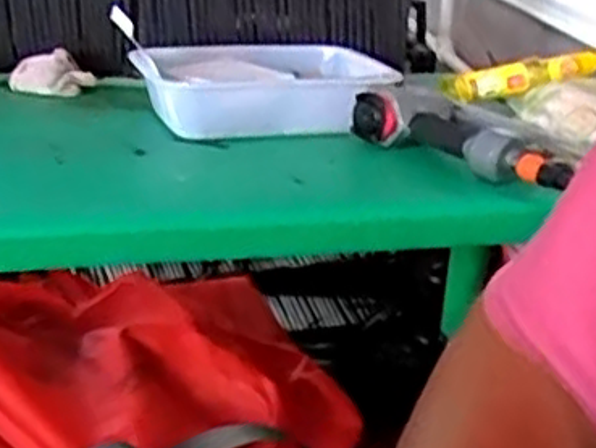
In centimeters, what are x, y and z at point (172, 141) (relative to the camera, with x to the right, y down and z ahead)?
(-13.8, -9.0, 105.3)

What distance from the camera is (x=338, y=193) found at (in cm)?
93.0

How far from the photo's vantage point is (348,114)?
43.59 inches

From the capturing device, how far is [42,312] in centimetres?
133.3

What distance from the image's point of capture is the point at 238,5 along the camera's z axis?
1361mm

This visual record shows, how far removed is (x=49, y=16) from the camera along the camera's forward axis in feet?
4.213

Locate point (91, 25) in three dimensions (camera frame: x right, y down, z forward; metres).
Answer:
(-0.289, -0.277, 1.342)

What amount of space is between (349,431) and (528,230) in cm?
41.8

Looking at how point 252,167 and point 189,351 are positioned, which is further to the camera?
point 189,351

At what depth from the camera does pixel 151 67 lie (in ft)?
3.442

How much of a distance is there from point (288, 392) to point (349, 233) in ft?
1.395

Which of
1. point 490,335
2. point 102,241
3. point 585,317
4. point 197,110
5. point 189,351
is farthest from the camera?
point 189,351

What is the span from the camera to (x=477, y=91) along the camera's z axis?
1237 mm

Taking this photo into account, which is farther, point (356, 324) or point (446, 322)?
point (356, 324)

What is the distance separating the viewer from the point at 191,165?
0.994 metres

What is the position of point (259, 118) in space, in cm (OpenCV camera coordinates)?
(-4.3, -11.8, 107.9)

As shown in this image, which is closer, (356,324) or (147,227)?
(147,227)

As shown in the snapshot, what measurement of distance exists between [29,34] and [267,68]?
390 millimetres

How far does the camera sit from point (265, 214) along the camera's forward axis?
34.18 inches

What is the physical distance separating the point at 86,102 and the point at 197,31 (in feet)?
0.811

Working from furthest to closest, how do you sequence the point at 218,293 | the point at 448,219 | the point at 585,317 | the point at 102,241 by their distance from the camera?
the point at 218,293, the point at 448,219, the point at 102,241, the point at 585,317

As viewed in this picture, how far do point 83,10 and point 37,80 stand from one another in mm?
144

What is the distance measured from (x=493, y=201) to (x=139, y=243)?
34.8 cm
